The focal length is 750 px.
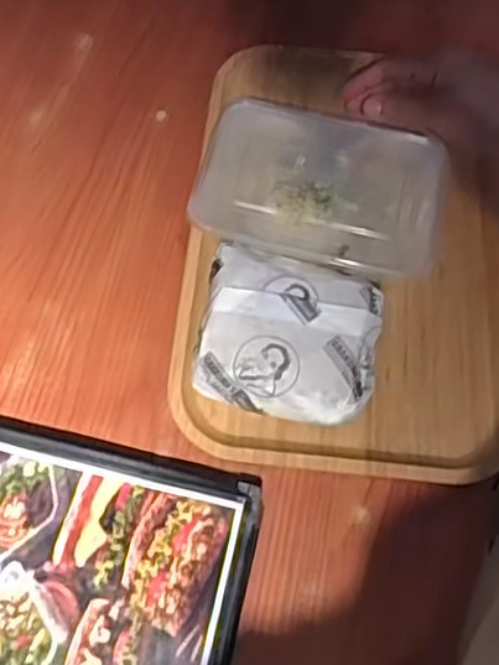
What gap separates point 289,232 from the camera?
0.516 m

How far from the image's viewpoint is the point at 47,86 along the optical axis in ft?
2.138

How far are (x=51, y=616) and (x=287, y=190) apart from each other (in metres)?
0.311

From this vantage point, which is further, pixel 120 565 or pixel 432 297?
pixel 432 297

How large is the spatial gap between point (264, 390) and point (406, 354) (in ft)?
0.396

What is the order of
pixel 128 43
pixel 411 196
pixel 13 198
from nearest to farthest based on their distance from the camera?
pixel 411 196 < pixel 13 198 < pixel 128 43

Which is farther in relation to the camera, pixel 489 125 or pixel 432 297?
pixel 432 297

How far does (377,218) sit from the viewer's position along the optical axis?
0.523 meters

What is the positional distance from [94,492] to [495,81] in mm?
386

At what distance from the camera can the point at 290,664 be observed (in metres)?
0.476

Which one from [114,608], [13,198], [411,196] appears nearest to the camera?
[114,608]

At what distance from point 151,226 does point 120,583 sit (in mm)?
267

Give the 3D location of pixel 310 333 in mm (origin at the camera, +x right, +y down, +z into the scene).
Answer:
(40, -1, 496)

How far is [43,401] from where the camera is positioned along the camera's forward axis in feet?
1.758

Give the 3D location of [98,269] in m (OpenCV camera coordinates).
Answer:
(-0.116, -0.050, 0.579)

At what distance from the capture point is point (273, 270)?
512mm

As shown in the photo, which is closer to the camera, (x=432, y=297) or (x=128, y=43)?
(x=432, y=297)

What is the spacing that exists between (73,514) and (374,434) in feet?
0.662

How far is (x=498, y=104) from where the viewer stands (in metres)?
0.492

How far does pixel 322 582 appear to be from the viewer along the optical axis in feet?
1.629

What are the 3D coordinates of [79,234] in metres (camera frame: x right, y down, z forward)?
(-0.134, -0.079, 0.591)

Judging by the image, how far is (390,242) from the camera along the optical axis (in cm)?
51.7

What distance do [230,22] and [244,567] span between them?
473 millimetres
